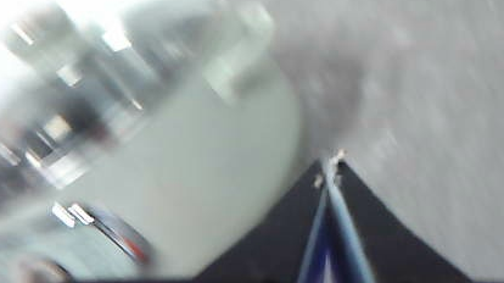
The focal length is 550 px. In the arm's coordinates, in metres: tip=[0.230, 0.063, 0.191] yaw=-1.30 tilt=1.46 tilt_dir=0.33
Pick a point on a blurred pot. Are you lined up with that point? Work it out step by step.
Blurred pot: pixel (138, 144)
Going straight down, the gripper lands: below the picture
Error right in the picture ≈ -0.143 m
Error up in the picture ≈ 0.153 m
Picture right, in the arm's axes = (cos(yaw), sin(yaw)) = (cos(-1.30), sin(-1.30)) = (0.267, -0.964)
Picture up, in the arm's axes = (-sin(yaw), cos(yaw)) = (0.964, 0.267)
Move = error right × picture right + error up × picture up = -0.143 × (0.267, -0.964) + 0.153 × (0.964, 0.267) = (0.109, 0.179) m
Target = tip + move = (0.230, 0.063) + (0.109, 0.179) = (0.339, 0.242) m
Distance to move = √(0.109² + 0.179²) = 0.210 m
Lined up (within 0.02 m)? 0.210 ≥ 0.02, so no
